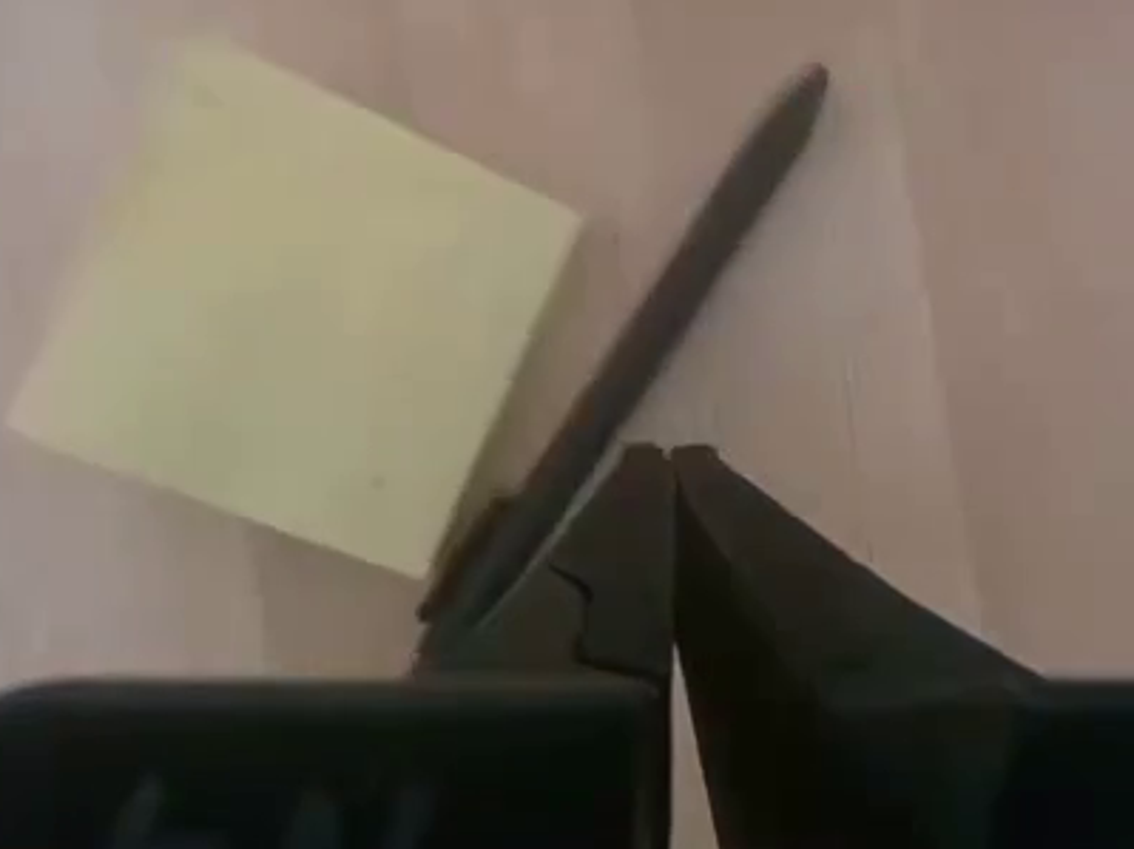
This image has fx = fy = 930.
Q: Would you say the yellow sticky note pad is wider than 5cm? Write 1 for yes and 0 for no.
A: 1
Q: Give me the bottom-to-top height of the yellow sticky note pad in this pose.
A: 3.9cm.
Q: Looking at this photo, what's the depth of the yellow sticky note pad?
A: 16.4cm.
